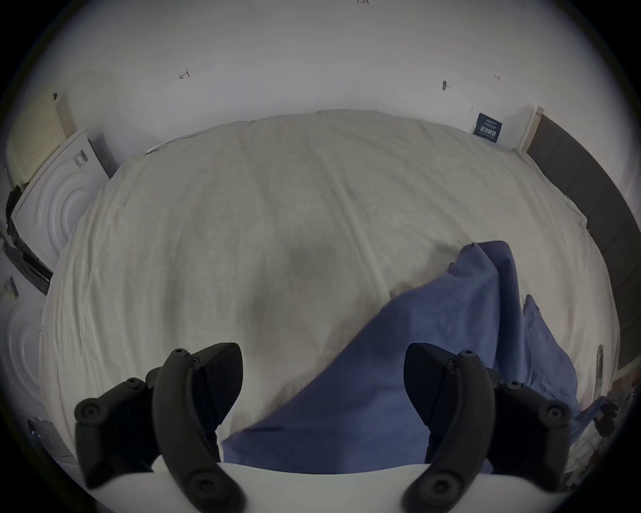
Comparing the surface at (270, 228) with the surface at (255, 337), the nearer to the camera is the surface at (255, 337).
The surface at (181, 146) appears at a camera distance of seventeen inches.
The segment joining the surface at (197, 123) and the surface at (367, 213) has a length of thirty-two inches.
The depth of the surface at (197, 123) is twenty-one inches.
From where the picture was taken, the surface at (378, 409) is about four inches away.
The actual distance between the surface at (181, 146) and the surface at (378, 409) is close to twenty-nine inches.
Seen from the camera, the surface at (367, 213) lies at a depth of nine inches.
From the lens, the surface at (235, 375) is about three inches away.
